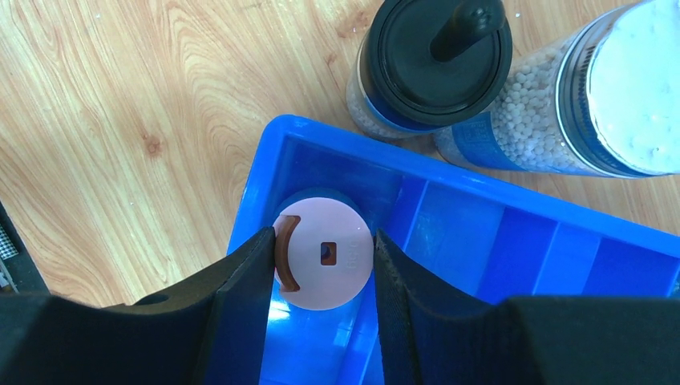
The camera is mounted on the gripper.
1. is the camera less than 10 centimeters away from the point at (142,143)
No
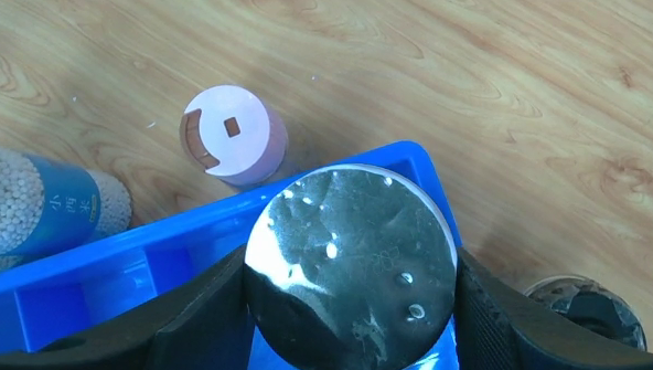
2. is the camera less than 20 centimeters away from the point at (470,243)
No
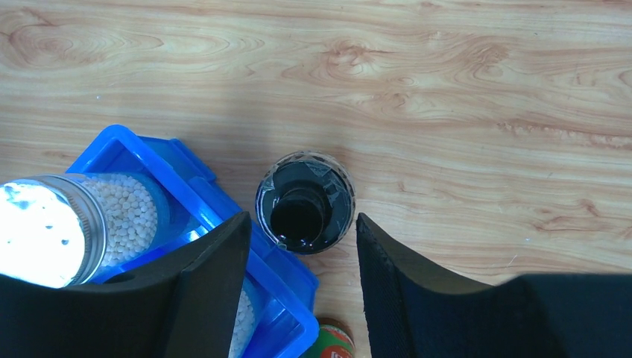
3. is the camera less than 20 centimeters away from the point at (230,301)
Yes
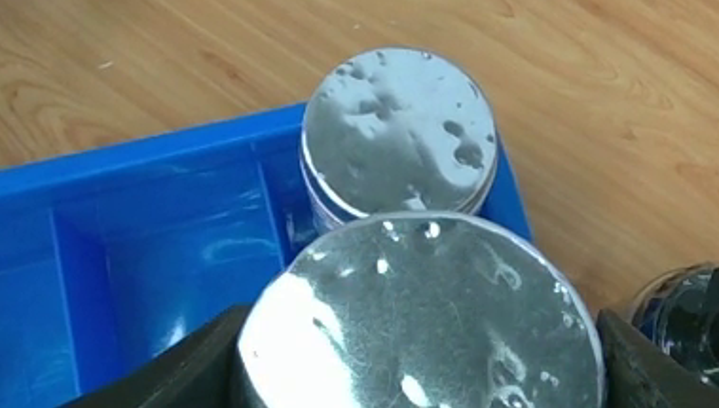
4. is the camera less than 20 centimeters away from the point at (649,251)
No
